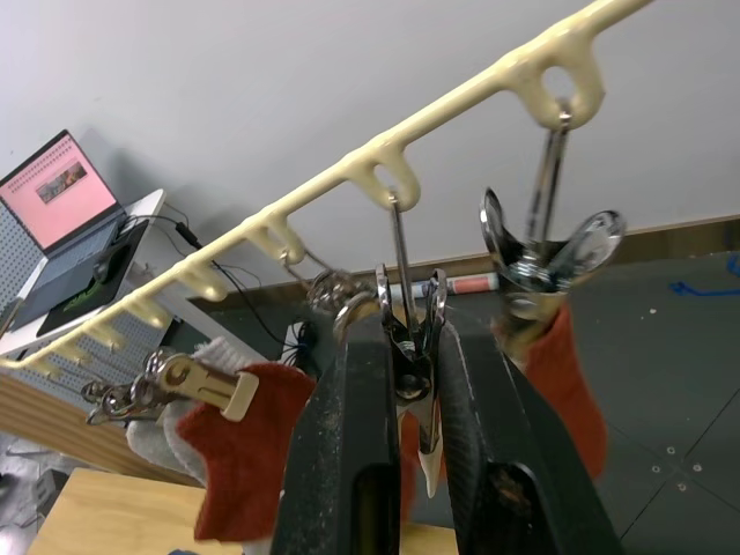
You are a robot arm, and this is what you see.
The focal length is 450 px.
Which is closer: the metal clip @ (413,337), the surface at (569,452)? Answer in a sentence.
Measured from the camera, the closer of the metal clip @ (413,337) and the surface at (569,452) is the surface at (569,452).
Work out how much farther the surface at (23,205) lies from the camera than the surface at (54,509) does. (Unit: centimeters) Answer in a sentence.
With the surface at (54,509) set to zero depth, the surface at (23,205) sits at 64.5 centimeters.
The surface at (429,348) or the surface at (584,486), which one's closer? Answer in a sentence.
The surface at (584,486) and the surface at (429,348) differ in depth, and the closer of them is the surface at (584,486).
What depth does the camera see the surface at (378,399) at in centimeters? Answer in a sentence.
The distance between the lens and the surface at (378,399) is 6.9 centimeters.
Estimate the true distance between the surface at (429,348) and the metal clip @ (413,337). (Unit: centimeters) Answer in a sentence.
The surface at (429,348) and the metal clip @ (413,337) are 0.4 centimeters apart.
